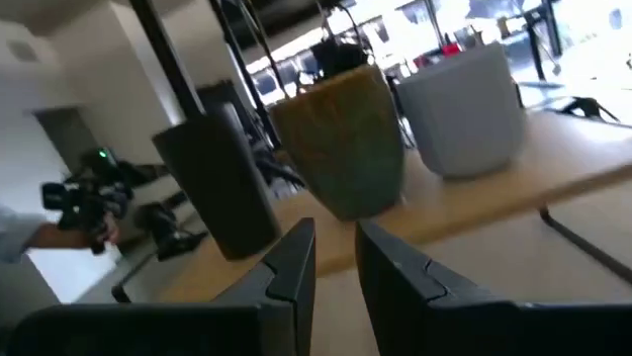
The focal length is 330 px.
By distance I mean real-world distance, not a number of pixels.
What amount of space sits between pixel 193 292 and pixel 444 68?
27.0 centimetres

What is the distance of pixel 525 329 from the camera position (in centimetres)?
3.8

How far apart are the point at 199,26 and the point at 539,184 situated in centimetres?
546.1

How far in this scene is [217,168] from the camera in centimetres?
28.0

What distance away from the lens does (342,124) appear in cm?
23.8

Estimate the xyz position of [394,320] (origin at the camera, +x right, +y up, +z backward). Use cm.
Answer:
(1.8, -3.2, -7.4)

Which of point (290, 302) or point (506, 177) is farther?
point (506, 177)

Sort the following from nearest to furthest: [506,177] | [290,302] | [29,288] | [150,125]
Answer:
1. [290,302]
2. [506,177]
3. [29,288]
4. [150,125]

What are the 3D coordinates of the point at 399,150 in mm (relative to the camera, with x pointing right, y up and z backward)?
(67, 22, -264)

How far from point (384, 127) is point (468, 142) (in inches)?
2.75

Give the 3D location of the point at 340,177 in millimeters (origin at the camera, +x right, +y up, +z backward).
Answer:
(19, 0, -258)

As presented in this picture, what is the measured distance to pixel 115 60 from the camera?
3928mm

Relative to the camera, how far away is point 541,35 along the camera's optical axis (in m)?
4.097

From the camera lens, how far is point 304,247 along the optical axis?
0.263ft

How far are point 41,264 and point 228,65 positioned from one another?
3.385 meters

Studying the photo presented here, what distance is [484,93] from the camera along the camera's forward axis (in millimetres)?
244

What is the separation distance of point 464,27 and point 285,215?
472.5 cm

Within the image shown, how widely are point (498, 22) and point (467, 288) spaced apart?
5.119 m

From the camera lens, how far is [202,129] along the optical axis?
27.0 cm

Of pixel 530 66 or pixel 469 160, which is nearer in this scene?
pixel 469 160

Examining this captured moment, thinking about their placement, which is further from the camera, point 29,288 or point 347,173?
point 29,288

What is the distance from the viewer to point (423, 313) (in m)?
0.061

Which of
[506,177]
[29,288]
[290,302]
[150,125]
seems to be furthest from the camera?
[150,125]
